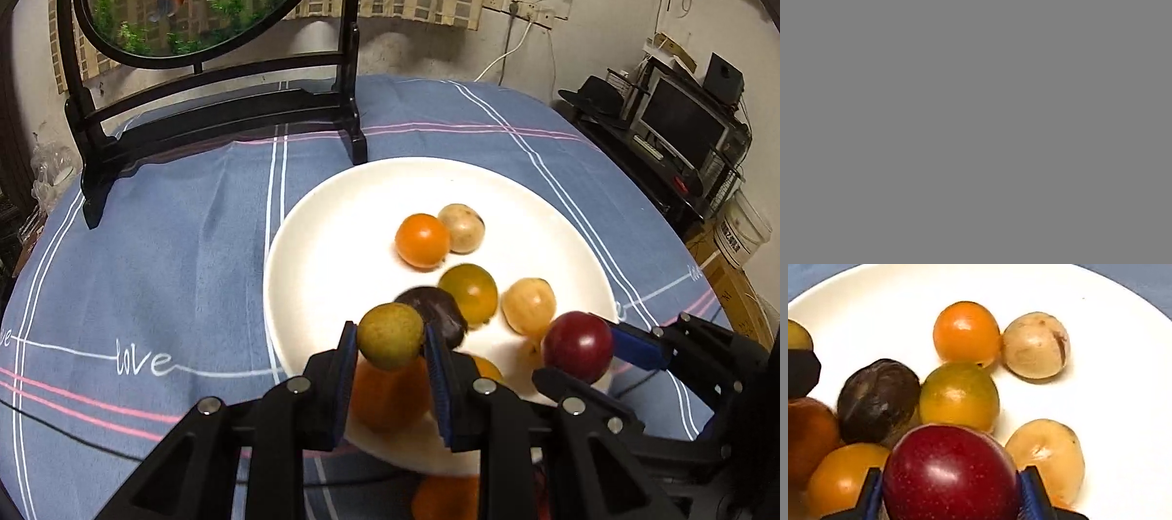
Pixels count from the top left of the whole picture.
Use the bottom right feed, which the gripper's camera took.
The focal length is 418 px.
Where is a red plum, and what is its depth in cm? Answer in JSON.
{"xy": [950, 493], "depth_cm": 9.7}
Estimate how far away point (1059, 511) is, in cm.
9.5
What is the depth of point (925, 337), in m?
0.258
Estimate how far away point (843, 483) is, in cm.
14.5
